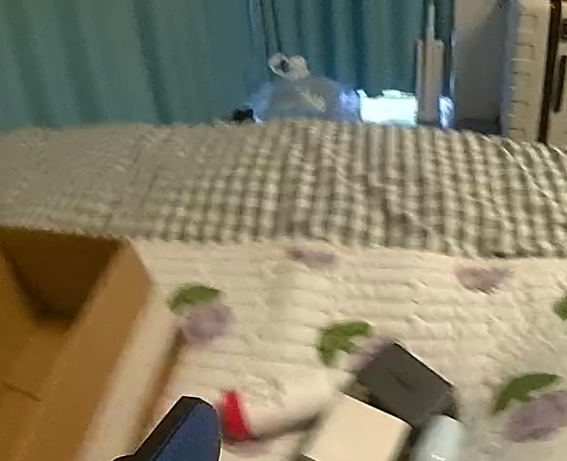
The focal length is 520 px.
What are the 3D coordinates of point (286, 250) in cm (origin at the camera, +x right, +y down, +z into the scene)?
(0.3, 1.7, 43.7)

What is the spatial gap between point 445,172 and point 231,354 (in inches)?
10.86

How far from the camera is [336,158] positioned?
21.17 inches

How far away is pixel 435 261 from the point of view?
16.19 inches

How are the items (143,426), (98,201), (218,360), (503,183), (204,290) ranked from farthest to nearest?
(98,201) > (503,183) > (204,290) > (218,360) > (143,426)

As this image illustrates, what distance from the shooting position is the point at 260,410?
335 millimetres

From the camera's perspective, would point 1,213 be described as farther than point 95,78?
No

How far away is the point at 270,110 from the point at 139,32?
53.7cm

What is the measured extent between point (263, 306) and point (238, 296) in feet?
0.088

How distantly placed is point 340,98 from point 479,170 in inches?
49.77

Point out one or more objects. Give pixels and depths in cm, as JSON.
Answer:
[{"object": "suitcase", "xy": [546, 70], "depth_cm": 150.3}, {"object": "grey checked cover", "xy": [437, 187], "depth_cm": 47.7}]

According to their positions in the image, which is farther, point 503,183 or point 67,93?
point 67,93

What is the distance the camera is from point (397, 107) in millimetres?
2286

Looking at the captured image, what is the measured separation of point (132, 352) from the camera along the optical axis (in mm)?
333

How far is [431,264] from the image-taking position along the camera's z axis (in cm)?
41.0

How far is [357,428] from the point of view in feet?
0.976

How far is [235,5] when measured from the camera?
2.112 meters

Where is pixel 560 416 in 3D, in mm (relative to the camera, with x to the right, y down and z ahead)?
(165, 116, 268)
